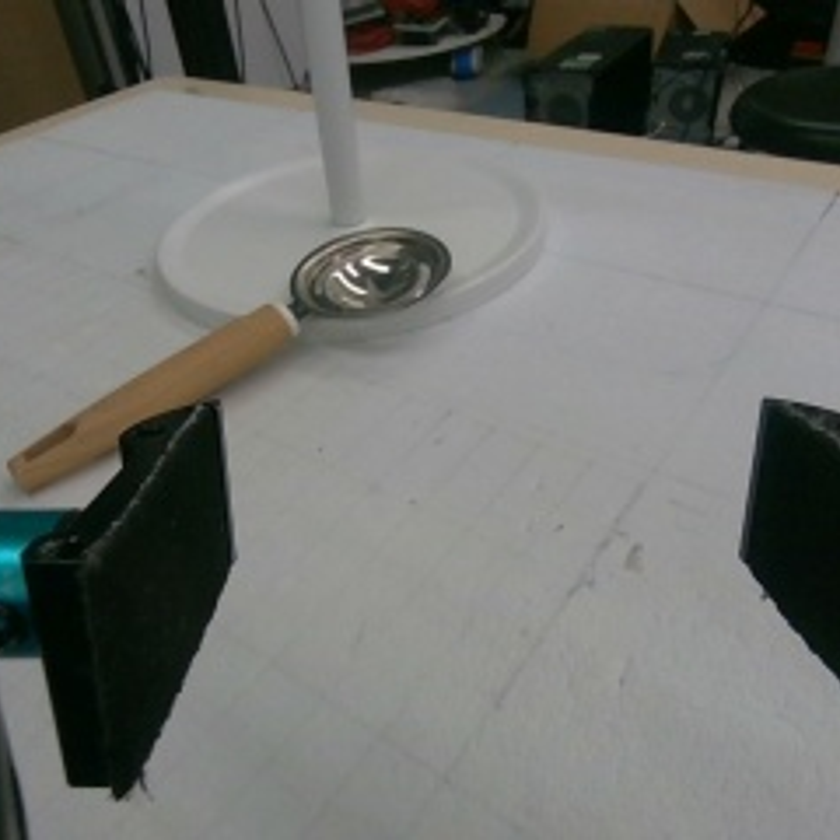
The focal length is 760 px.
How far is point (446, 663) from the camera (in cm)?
21.0
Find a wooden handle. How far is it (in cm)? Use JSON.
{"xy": [225, 355], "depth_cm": 30.6}
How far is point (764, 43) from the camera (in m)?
2.152
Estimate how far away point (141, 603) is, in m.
0.073
